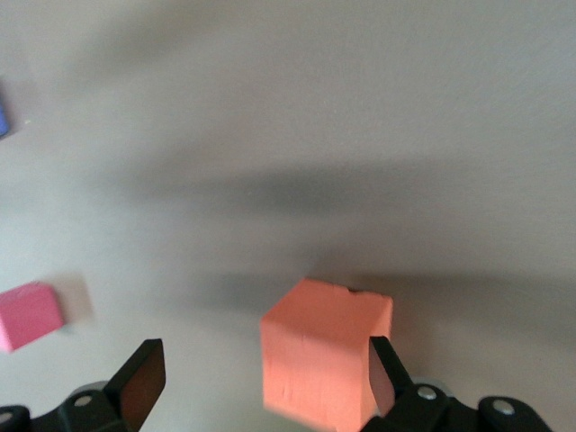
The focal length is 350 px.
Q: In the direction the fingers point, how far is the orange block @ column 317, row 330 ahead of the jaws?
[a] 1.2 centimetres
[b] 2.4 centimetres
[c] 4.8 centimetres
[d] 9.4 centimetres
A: b
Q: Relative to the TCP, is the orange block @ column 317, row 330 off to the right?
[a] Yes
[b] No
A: a
